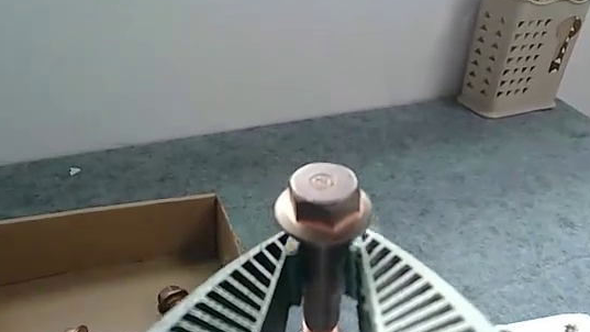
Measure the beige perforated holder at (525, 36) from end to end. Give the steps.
Actual span ~ 15.1 cm
Edges: (510, 114), (535, 1)
Span in the image = sqrt((535 - 510)**2 + (114 - 1)**2) = 116 px
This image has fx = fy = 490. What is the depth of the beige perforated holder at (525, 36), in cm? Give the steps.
Distance from the camera = focal length * actual span / span in the image = 490 * 15.1 / 116 = 63.8 cm
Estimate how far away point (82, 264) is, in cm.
34.8
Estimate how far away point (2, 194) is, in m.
0.41
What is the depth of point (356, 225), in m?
0.11
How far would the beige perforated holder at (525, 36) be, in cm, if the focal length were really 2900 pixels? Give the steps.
Distance from the camera = focal length * actual span / span in the image = 2900 * 15.1 / 116 = 377.5 cm
